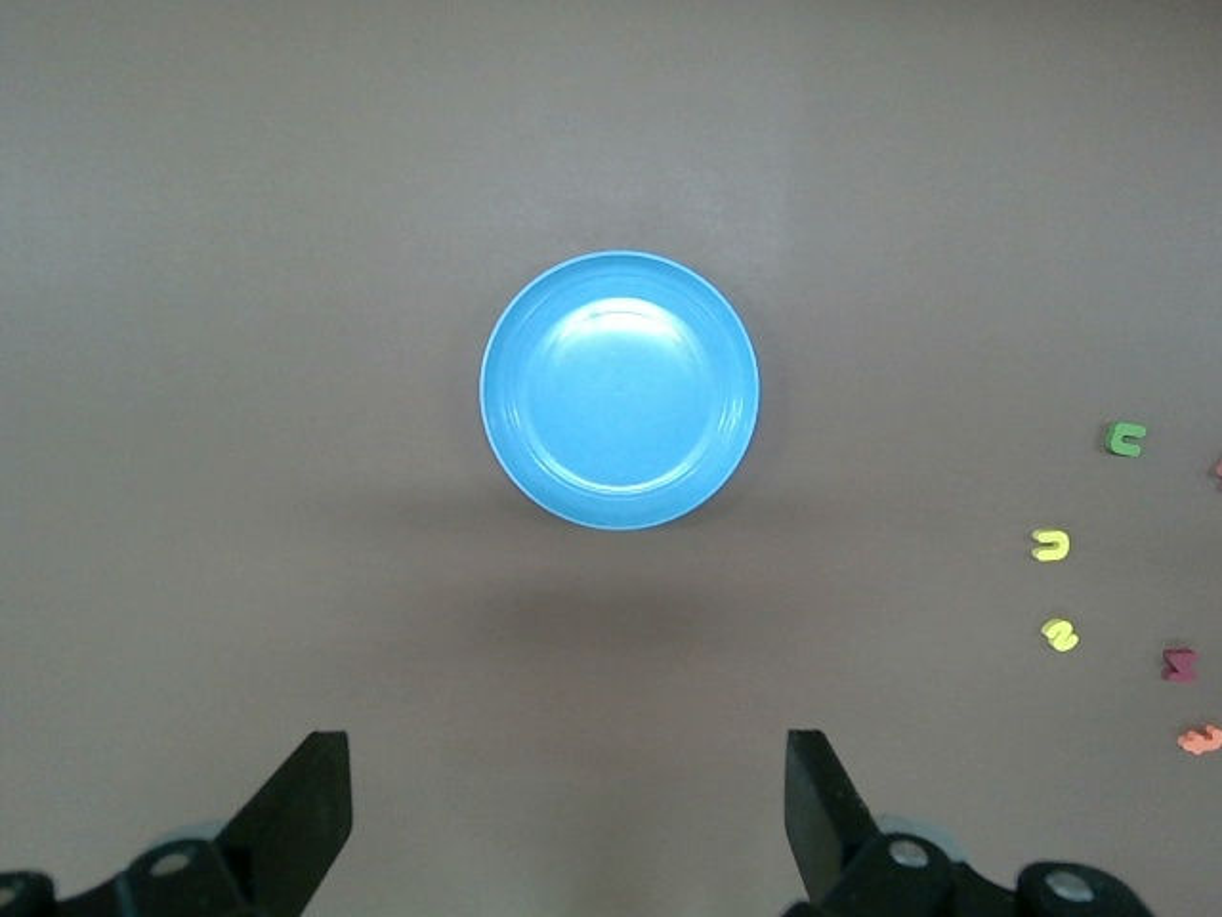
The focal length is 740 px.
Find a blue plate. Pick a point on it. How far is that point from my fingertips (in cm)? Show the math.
Where the fingertips would meet: at (570, 746), depth ≈ 16.4 cm
Blue plate: at (621, 377), depth ≈ 53.6 cm
Ahead = object depth - fingertip depth = 53.6 - 16.4 = 37.2 cm
Right of the fingertips ≈ 1.4 cm
Down from the fingertips ≈ -12.7 cm
Total distance = √(ahead² + right² + down²) = √(37.2² + 1.4² + (-12.7)²) = 39.3 cm
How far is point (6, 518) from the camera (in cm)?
55.6
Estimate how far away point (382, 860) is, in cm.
60.5
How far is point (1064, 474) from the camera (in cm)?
55.7
